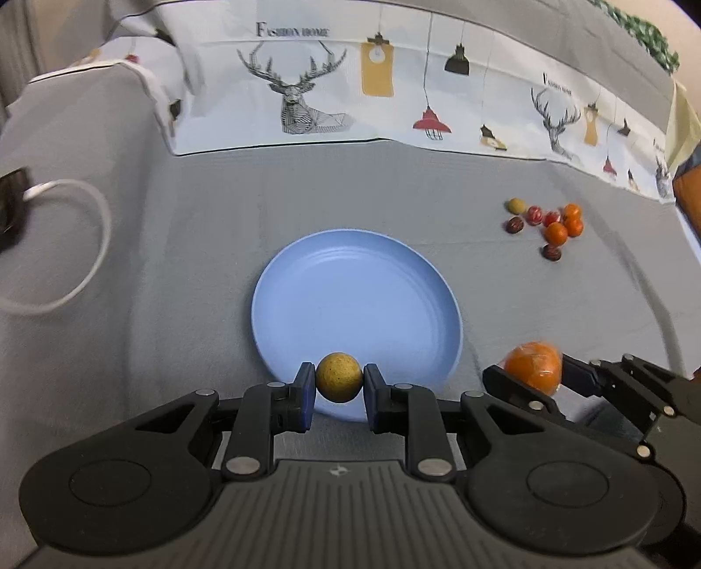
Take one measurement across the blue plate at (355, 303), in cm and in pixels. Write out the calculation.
Physical size ≈ 20.1 cm
Opposite edges: (252, 302), (459, 312)
Apparent size = √((459 − 252)² + (312 − 302)²) = 207 px
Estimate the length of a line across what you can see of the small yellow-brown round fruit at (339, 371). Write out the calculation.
Physical size ≈ 2.2 cm
Opposite edges: (339, 352), (339, 403)
Apparent size = 403 − 352 = 51 px
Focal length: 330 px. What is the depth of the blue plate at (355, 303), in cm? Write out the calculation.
Distance = focal length × physical size / apparent size = 330 × 20.1 / 207 = 32.0 cm
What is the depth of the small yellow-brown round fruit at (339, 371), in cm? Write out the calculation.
Distance = focal length × physical size / apparent size = 330 × 2.2 / 51 = 14.2 cm
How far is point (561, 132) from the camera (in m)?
0.601
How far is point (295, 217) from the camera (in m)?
0.380
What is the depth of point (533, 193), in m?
0.495
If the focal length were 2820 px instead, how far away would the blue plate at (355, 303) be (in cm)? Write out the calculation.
Distance = focal length × physical size / apparent size = 2820 × 20.1 / 207 = 273.8 cm
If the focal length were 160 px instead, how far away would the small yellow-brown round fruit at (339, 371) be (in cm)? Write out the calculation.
Distance = focal length × physical size / apparent size = 160 × 2.2 / 51 = 6.9 cm
